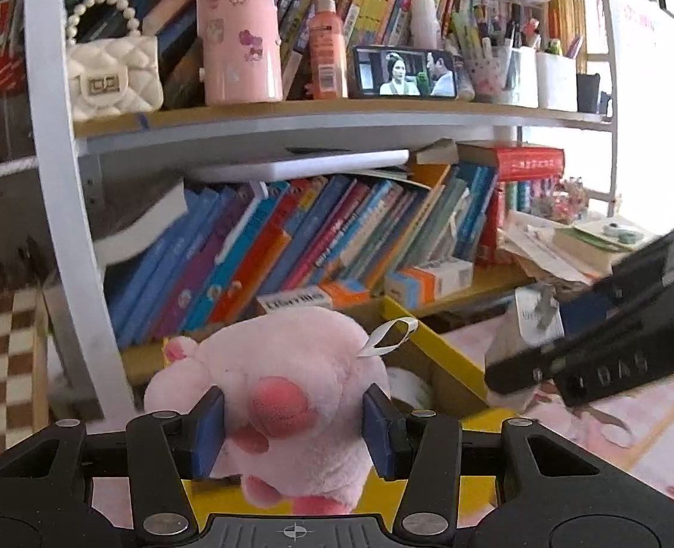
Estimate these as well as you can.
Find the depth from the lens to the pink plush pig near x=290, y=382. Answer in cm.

Approx. 12.4 centimeters.

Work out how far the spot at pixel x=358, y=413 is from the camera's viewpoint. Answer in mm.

Approx. 131 millimeters.

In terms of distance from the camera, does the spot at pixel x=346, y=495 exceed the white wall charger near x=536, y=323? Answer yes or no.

No.

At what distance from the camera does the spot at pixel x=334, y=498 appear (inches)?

Approx. 5.2 inches.

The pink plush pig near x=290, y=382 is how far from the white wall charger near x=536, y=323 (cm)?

Approx. 13.9 centimeters.

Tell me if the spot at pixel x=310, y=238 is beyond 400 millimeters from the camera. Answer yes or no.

Yes.

